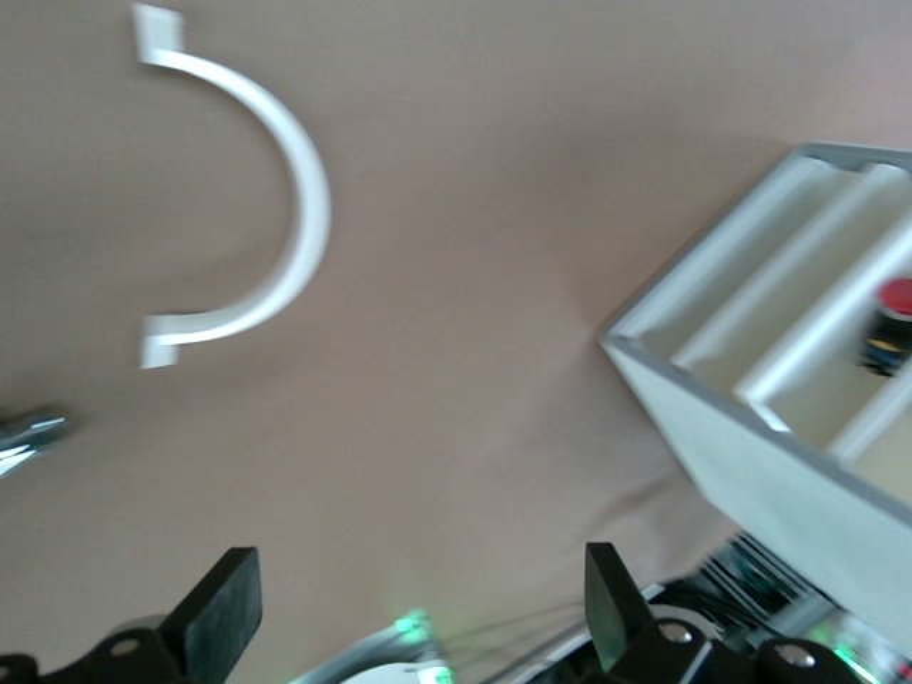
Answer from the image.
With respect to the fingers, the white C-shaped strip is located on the left.
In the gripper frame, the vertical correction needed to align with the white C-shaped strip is 206 mm up.
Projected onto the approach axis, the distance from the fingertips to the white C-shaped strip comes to 128 mm.
